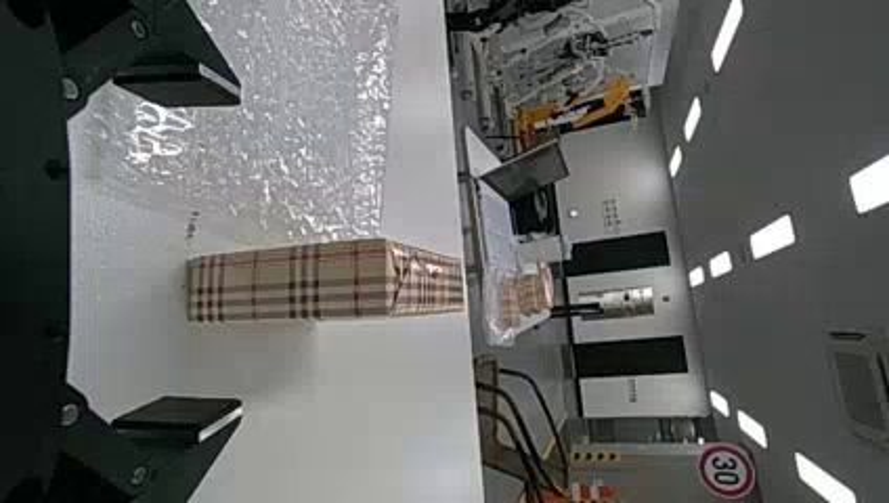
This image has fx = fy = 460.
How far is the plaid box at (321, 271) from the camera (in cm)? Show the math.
True span ≈ 3.1 cm
Edges: (320, 243), (324, 318)
Span in pixels = √((324 − 320)² + (318 − 243)²) = 75 px
Distance from the camera = focal length × true span ÷ span in pixels = 460 × 3.1 ÷ 75 = 19.0 cm
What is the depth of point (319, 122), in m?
0.331
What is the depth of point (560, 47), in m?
4.369
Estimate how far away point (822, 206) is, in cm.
328.6
